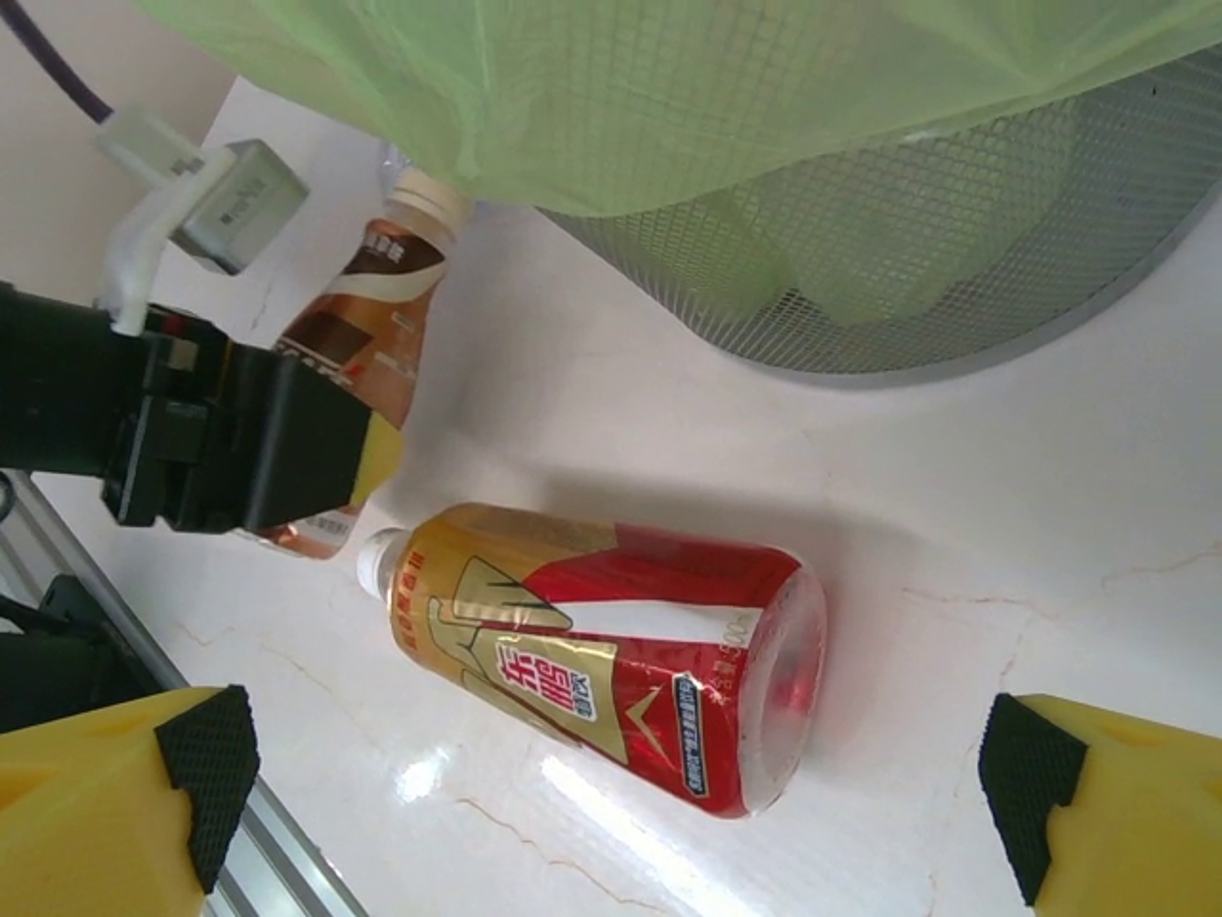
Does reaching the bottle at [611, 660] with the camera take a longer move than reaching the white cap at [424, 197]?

no

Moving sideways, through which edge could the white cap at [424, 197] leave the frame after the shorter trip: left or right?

left

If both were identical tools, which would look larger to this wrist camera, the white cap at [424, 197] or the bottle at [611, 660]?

the bottle

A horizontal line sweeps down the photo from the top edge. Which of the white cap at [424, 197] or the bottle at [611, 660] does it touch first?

the white cap

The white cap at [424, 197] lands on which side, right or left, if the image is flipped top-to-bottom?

left

